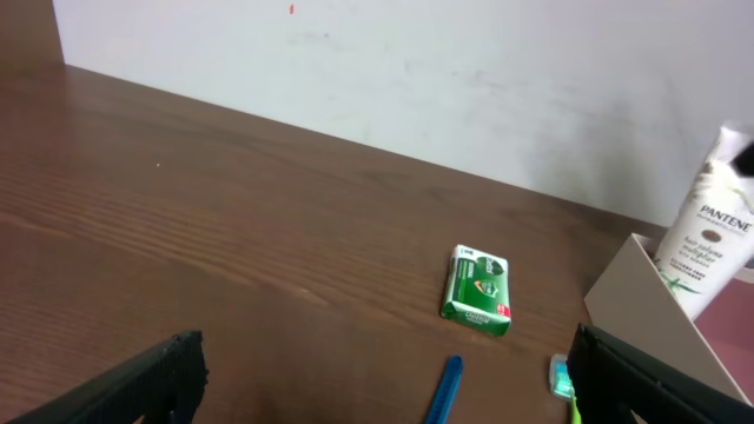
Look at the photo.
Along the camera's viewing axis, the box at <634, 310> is 325 mm out.
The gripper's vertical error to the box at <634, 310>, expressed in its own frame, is 146 mm down.
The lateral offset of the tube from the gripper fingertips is 255 mm to the right.
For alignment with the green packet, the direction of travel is right.
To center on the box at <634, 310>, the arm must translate right.
